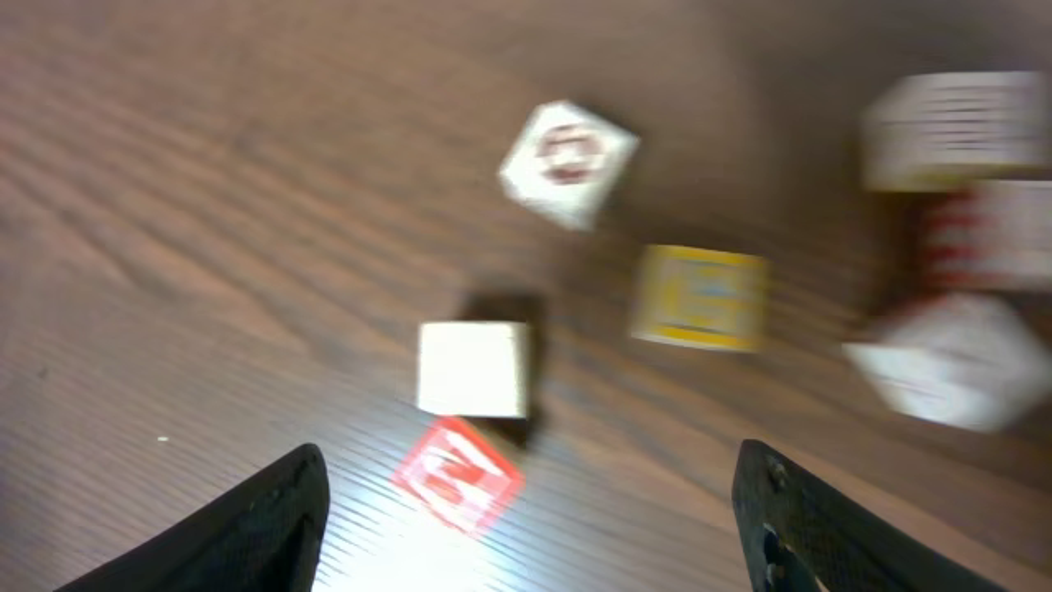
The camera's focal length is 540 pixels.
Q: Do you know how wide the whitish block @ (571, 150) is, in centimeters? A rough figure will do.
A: 4 cm.
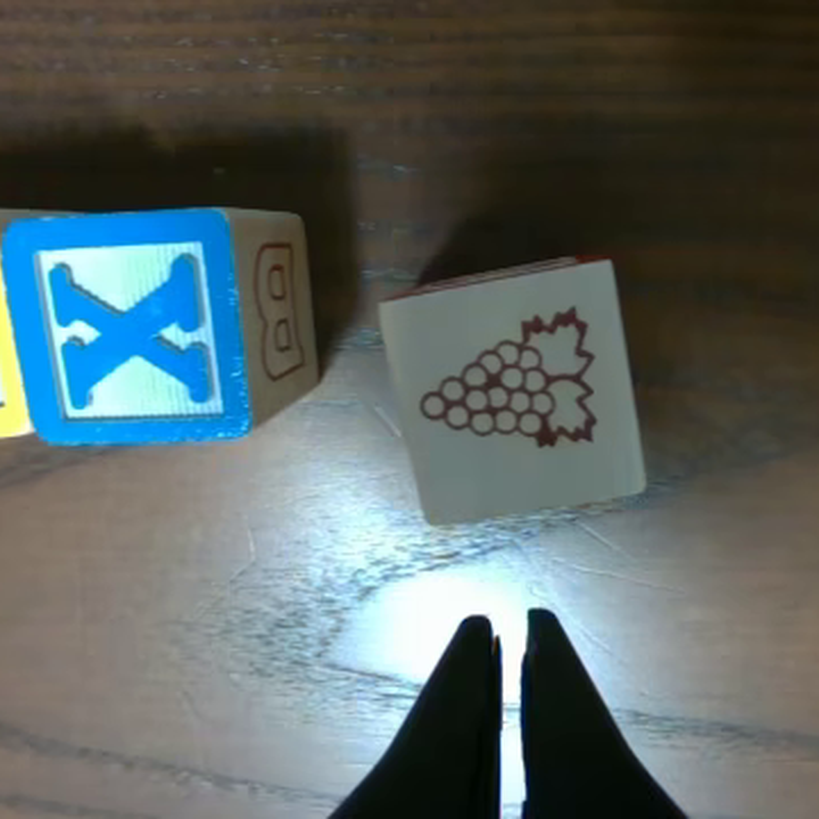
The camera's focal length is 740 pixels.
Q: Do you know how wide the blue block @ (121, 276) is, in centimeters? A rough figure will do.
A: 3 cm.
